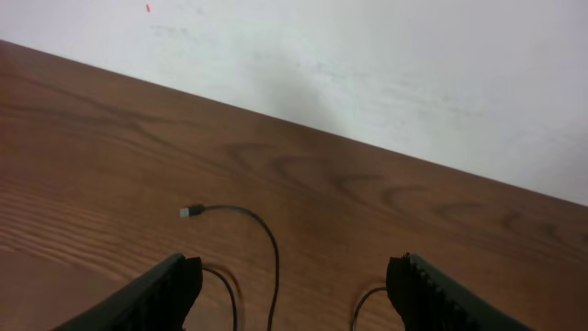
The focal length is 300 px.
So how far is the white wall at pixel column 368, row 63 from the black plug at pixel column 191, row 213?
=> About 35.8 centimeters.
the depth at the white wall at pixel column 368, row 63?
=> Approximately 45.3 centimeters.
In this picture, how far from the camera is the black plug at pixel column 191, row 213?
=> Its depth is about 46.7 centimeters.
Guess how far pixel column 277, row 306 is from the lens.
=> Somewhere near 42.3 centimeters.
Is pixel column 555, row 200 more in the foreground than pixel column 40, row 204?
=> no
Which of pixel column 127, row 83 and pixel column 483, row 17 is the camera farther from?
=> That's pixel column 127, row 83.
depth of pixel column 130, row 99
=> 56.2 centimeters.
Give the depth of pixel column 391, row 93 relative to the camera.
=> I'd say 48.7 centimeters.
